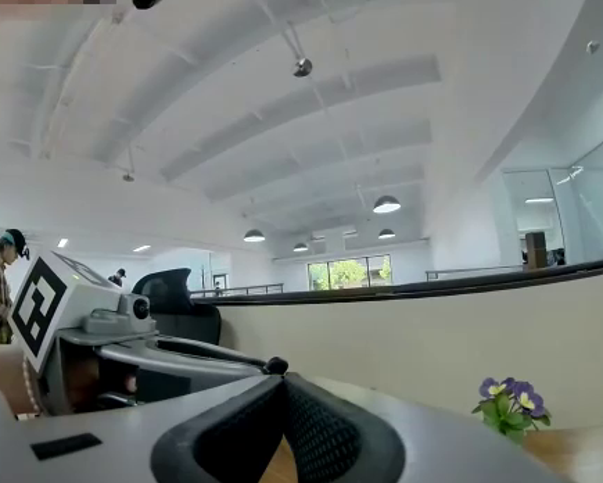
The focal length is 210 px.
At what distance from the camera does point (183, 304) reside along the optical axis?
66.4 cm

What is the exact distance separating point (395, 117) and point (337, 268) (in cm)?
387.9

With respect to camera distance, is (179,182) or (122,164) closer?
(122,164)

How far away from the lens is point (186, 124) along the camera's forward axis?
2.92m

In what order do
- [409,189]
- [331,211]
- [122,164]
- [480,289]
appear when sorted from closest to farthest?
[480,289] → [122,164] → [409,189] → [331,211]

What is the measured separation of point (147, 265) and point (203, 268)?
158.2cm

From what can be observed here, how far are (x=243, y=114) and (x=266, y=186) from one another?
1.93 m

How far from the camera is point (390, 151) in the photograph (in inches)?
154.26

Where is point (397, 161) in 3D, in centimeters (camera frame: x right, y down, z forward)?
(202.1, -171.5, 418.4)

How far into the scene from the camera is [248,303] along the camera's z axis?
0.73m

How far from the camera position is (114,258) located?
176.20 inches

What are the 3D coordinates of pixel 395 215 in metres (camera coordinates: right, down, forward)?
(2.691, -0.767, 5.771)

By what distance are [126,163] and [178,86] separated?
1.99 m

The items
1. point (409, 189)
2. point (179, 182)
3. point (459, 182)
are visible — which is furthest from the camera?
point (409, 189)

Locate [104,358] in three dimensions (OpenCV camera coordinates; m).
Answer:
(-0.110, 0.062, 0.077)

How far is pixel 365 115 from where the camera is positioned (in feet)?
10.46

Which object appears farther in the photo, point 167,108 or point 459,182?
point 459,182

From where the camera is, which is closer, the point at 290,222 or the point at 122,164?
the point at 122,164

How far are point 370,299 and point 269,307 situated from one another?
33.1 centimetres

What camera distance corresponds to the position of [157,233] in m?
4.26

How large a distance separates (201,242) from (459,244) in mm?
5731

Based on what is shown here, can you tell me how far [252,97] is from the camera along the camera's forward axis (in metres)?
2.75

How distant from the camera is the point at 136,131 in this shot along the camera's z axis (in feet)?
8.39
